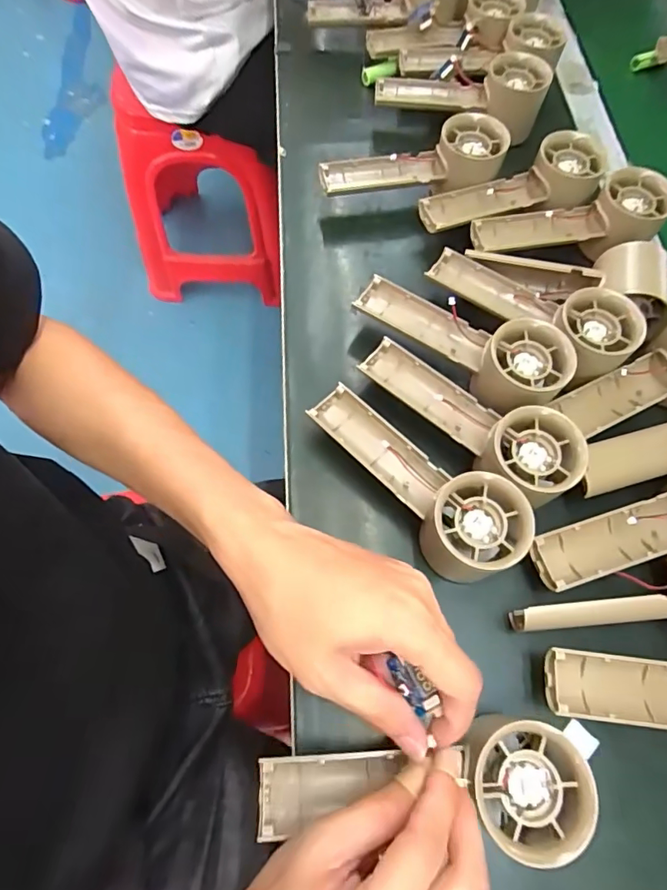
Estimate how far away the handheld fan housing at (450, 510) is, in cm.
32.1
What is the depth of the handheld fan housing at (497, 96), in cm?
47.7
